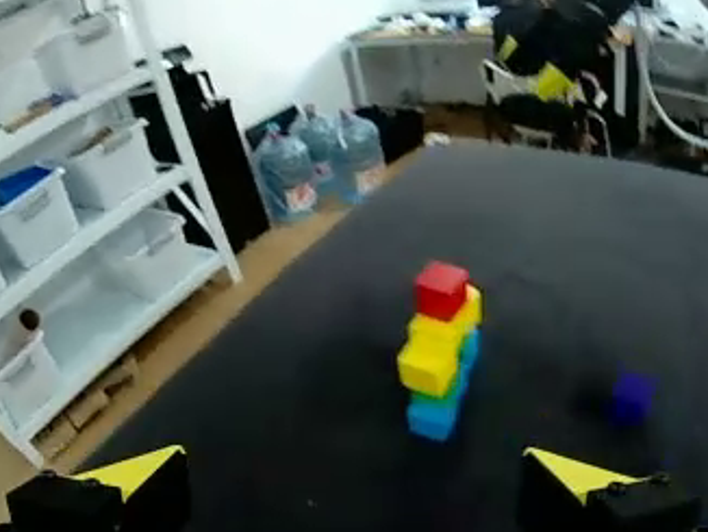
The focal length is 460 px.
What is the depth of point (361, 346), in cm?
45.6
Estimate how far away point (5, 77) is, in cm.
121.8
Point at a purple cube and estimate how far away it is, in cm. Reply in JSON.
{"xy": [630, 398], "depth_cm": 30.3}
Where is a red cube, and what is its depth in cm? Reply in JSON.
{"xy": [444, 283], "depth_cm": 32.7}
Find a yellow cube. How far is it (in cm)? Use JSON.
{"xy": [428, 363], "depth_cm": 31.0}
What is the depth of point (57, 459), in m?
1.241
